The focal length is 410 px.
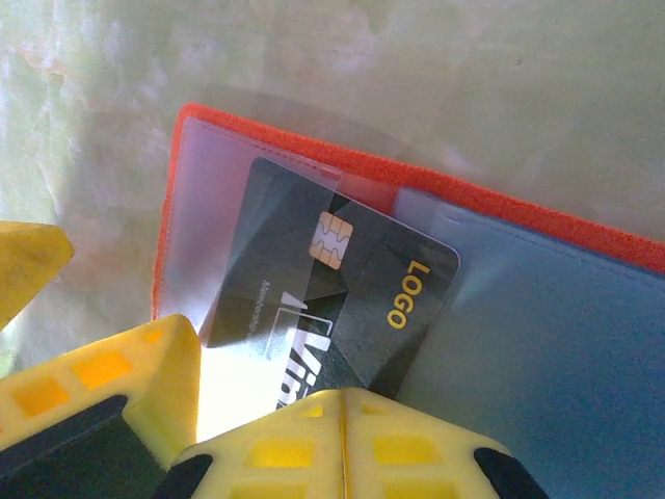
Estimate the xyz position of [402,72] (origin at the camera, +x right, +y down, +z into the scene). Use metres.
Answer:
(0.015, -0.039, 0.089)

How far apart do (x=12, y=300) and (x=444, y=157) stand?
0.554 ft

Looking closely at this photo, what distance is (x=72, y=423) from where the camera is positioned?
0.239ft

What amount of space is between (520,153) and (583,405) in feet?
0.160

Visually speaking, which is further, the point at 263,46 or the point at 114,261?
the point at 114,261

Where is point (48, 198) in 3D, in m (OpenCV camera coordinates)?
(-0.140, -0.025, 0.195)

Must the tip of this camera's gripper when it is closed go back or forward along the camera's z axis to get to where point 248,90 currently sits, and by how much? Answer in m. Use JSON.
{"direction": "forward", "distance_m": 0.022}

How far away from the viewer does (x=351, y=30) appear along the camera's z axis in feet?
0.310

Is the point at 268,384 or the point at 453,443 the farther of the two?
the point at 268,384

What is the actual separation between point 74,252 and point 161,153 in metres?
0.083

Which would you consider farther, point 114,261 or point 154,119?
point 114,261

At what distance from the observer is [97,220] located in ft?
0.562

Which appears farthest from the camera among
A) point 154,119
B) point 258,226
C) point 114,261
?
point 114,261

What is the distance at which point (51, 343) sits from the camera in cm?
21.5

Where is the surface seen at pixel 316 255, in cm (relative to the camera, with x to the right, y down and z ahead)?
(-0.5, 0.1, 10.1)

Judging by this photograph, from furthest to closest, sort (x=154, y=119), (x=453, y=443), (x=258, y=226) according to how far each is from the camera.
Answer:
(x=154, y=119)
(x=258, y=226)
(x=453, y=443)

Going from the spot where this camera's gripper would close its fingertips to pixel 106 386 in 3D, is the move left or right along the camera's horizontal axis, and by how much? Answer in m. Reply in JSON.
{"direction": "left", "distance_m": 0.049}

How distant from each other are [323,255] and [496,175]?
43 millimetres

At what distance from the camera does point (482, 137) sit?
0.266ft

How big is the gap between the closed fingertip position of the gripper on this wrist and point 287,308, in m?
0.030

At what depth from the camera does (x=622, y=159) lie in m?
0.069

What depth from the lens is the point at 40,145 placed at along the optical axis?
0.194 m

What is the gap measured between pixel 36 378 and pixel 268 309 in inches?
2.09

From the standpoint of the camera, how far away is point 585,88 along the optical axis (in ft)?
0.232

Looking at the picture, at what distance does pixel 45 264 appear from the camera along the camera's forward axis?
161 mm

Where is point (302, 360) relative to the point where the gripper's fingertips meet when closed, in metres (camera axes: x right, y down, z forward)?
(-0.010, -0.007, 0.014)
